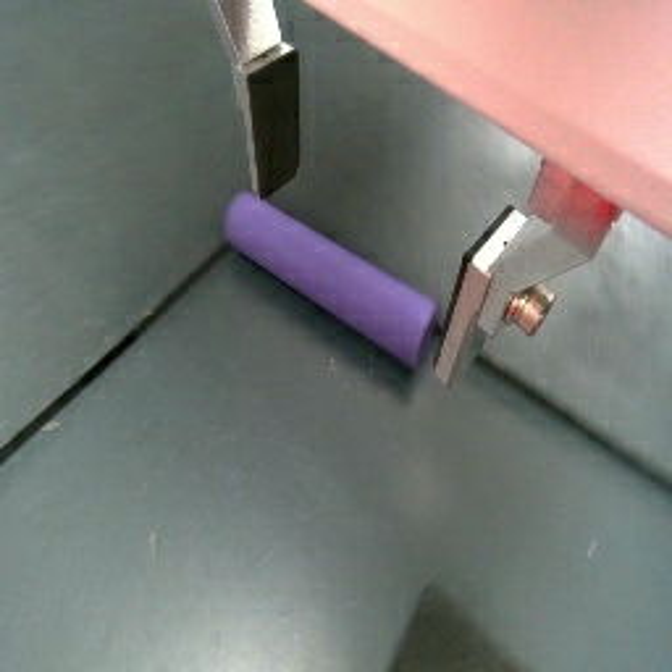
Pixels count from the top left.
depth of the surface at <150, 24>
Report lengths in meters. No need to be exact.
0.27 m.
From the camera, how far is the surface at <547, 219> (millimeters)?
85 mm.
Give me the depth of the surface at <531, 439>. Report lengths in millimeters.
232 mm.
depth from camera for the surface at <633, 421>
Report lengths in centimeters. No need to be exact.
22 cm.
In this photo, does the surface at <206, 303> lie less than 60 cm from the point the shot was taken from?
Yes.
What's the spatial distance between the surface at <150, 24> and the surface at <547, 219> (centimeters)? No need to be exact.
28 cm.
